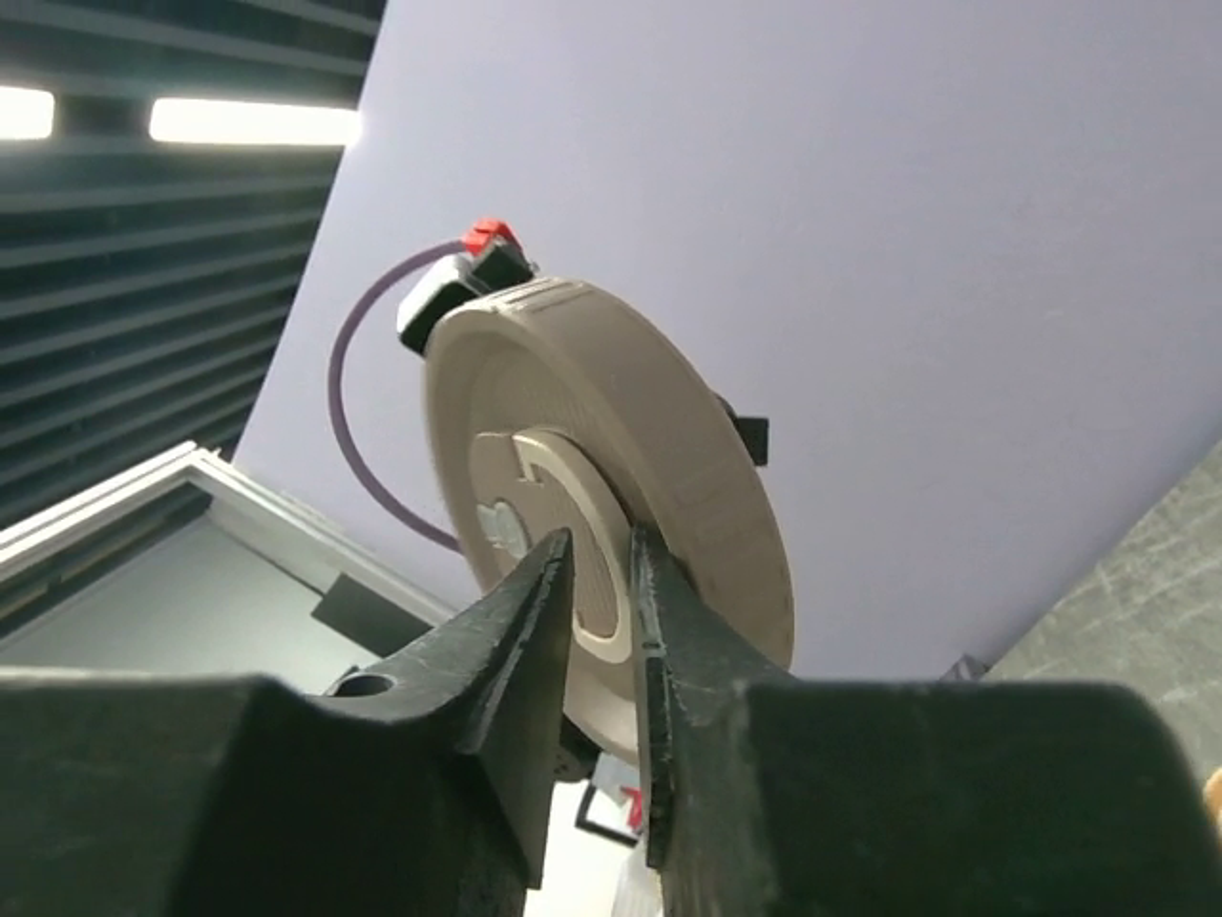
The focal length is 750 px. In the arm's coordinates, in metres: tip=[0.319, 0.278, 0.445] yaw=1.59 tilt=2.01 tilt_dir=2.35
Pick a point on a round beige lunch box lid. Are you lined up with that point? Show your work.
Round beige lunch box lid: at (569, 419)
Where the gripper would land if lowered straight down: (598, 547)
Offset right in the image ≈ 0.018 m (measured in the arm's xy plane; from this camera angle, the point appears left of the landing spot)
Offset up in the image ≈ 0.007 m
Image right, in the arm's axes = (cos(yaw), sin(yaw)) = (cos(1.59), sin(1.59)) = (-0.019, 1.000)
Image up, in the arm's axes = (-sin(yaw), cos(yaw)) = (-1.000, -0.019)
Move = offset right × image right + offset up × image up = 0.018 × (-0.019, 1.000) + 0.007 × (-1.000, -0.019) = (-0.007, 0.018) m
Goal = tip + move = (0.319, 0.278) + (-0.007, 0.018) = (0.312, 0.296) m
Length of the move = √((-0.007)² + 0.018²) = 0.019 m
Lined up (within 0.02 m)? 0.019 < 0.02, so yes
